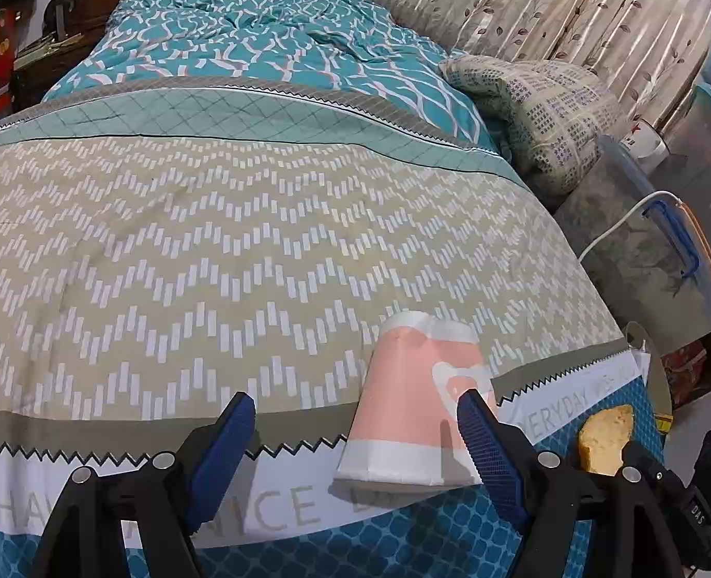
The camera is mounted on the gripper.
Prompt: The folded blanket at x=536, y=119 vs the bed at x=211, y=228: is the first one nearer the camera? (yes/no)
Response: No

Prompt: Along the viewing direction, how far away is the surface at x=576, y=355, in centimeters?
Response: About 26.1 cm

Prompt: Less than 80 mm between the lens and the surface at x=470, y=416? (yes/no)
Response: No

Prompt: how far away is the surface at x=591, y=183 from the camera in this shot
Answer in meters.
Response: About 0.488 m

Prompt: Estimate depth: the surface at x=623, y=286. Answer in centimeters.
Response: About 46.9 cm

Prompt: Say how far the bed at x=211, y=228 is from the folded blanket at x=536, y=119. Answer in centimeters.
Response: About 61.9 cm

